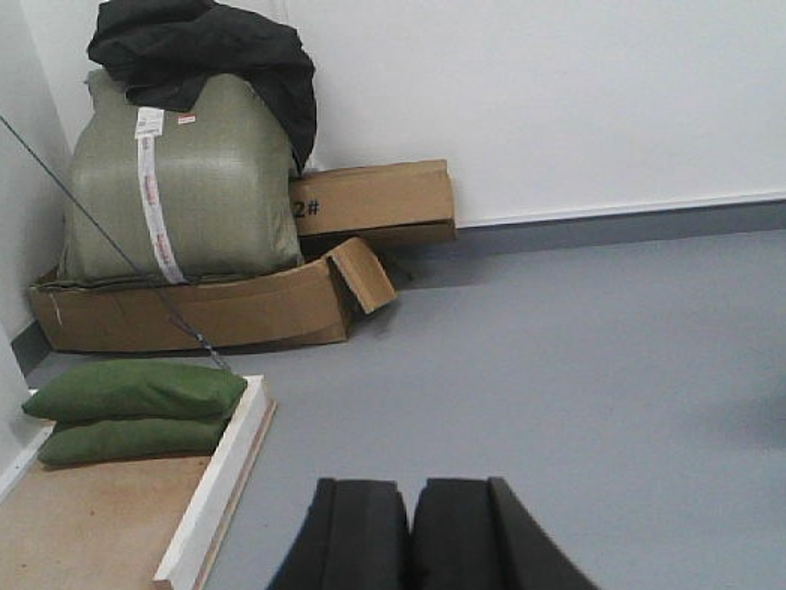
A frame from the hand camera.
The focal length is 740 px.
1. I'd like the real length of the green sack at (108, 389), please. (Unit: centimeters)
46.1 centimeters.
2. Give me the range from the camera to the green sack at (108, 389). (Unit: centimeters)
165.1 centimeters.
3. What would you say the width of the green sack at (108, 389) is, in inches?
5.4 inches.
